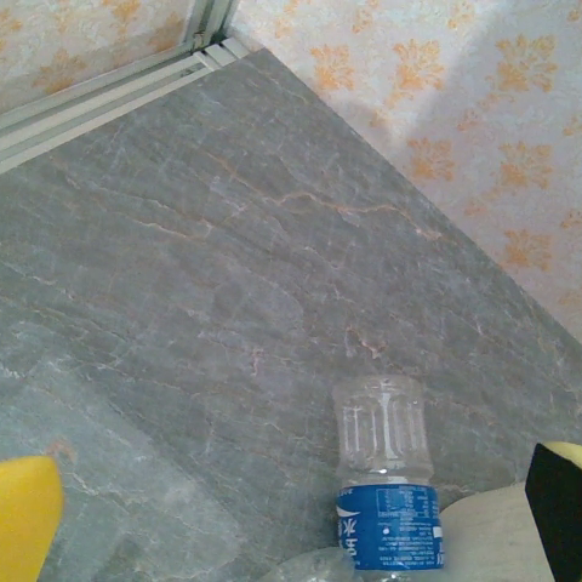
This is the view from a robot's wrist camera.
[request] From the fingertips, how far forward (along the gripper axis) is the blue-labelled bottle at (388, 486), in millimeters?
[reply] ~140 millimeters
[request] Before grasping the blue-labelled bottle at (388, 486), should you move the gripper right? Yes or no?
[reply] Yes
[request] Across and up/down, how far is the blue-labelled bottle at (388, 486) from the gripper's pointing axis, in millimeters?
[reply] Right 59 millimeters; down 161 millimeters
